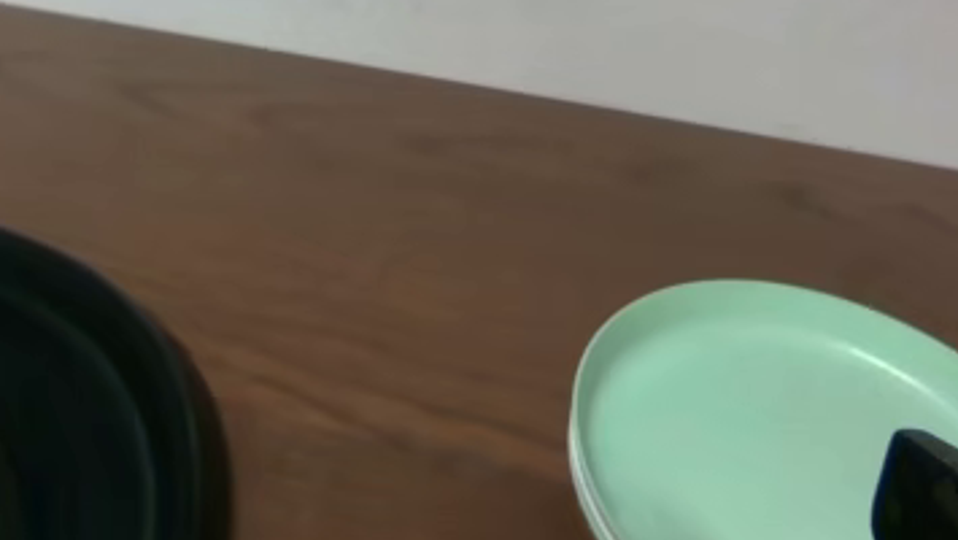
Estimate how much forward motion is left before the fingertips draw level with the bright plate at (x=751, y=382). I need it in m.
Around 0.217 meters forward.
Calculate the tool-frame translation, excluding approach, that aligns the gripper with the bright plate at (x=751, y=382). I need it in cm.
Shift 12.8 centimeters to the right and 14.6 centimeters down.
